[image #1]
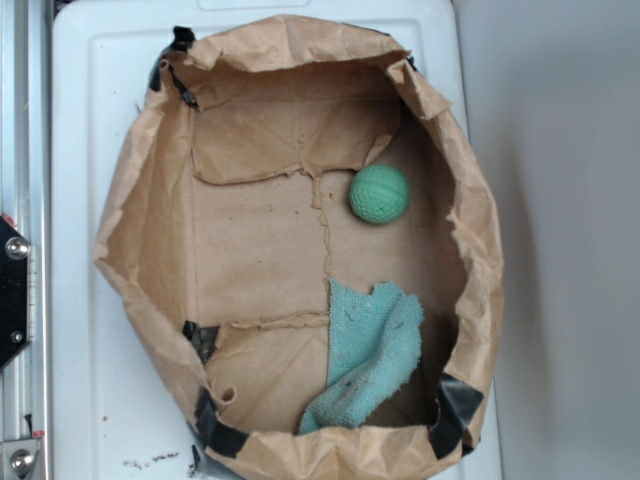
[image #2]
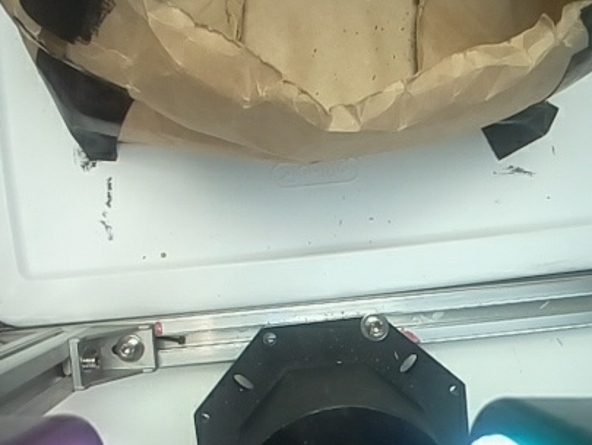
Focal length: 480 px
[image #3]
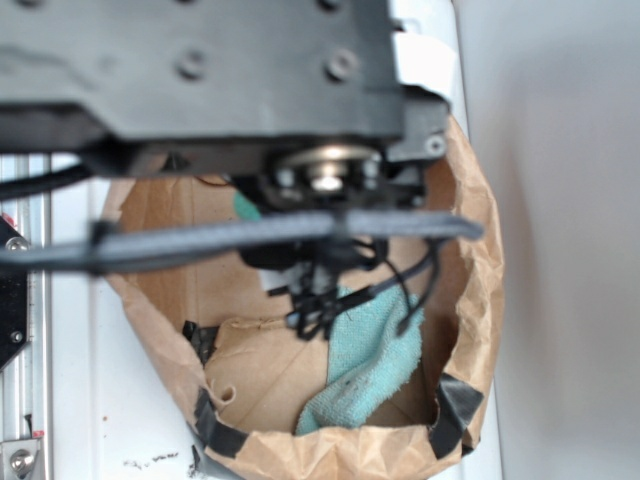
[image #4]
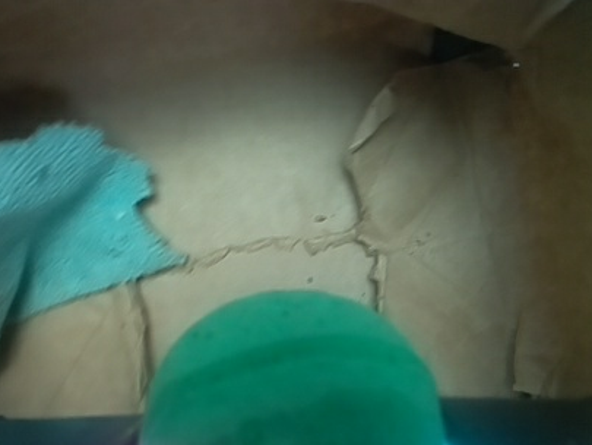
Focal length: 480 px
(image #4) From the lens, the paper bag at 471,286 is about 21.4 cm away.
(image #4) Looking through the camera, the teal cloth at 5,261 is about 17.0 cm away.
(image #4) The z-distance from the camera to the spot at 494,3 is 14.7 cm.
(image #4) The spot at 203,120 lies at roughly 21.2 cm from the camera.
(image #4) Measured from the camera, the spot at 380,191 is 21.4 cm away.
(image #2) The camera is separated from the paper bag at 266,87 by 15.4 cm.
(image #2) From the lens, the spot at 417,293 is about 27.3 cm away.
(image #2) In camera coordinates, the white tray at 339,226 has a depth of 27.6 cm.
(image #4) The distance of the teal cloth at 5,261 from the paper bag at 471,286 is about 19.1 cm.
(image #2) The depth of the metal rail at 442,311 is 27.1 cm.
